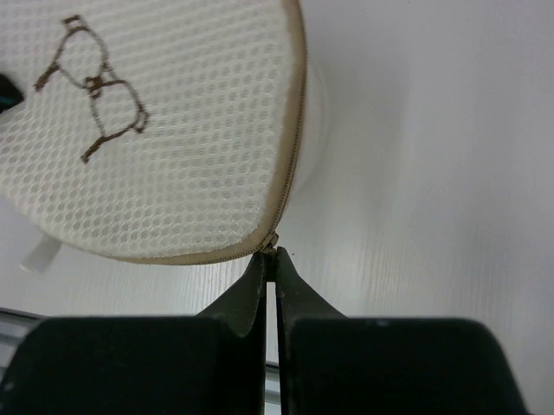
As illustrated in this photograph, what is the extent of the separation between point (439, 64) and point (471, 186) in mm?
104

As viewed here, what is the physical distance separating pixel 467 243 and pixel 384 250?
6.3 cm

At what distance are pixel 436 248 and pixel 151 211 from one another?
0.223 meters

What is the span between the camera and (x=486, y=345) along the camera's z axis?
0.106 ft

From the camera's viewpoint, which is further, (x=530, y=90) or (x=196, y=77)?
(x=530, y=90)

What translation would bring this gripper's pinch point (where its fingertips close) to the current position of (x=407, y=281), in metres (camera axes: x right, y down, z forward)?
(0.107, 0.037, 0.119)

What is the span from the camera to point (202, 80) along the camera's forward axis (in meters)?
0.123

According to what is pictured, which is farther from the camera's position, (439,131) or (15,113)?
(439,131)

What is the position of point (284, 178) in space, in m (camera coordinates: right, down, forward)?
(0.003, -0.011, 0.123)

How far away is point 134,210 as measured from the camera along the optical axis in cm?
13.3

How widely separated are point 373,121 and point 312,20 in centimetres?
10.6

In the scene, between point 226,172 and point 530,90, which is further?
point 530,90

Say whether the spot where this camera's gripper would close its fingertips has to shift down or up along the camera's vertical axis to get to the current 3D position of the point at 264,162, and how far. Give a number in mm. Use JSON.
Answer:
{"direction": "up", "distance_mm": 37}

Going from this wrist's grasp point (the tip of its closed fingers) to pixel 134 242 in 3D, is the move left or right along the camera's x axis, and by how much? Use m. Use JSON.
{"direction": "left", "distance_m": 0.054}

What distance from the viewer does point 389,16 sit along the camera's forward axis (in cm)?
28.5

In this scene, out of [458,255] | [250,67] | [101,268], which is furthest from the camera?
[101,268]

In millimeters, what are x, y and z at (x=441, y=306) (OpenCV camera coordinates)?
(130, 77, 263)

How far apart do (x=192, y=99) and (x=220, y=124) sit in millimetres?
14

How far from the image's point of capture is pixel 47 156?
5.52 inches

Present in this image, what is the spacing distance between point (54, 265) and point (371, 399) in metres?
0.365

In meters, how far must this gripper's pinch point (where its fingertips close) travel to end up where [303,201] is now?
0.141

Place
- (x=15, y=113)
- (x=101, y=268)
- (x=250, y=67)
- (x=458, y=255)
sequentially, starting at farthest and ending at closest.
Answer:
(x=101, y=268), (x=458, y=255), (x=15, y=113), (x=250, y=67)

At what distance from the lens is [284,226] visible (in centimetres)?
28.6

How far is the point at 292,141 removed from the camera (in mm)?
120

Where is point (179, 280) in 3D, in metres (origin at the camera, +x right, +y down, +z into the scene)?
(-0.084, 0.064, 0.298)

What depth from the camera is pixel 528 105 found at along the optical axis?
26.3 centimetres

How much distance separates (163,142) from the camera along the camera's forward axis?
0.129 meters
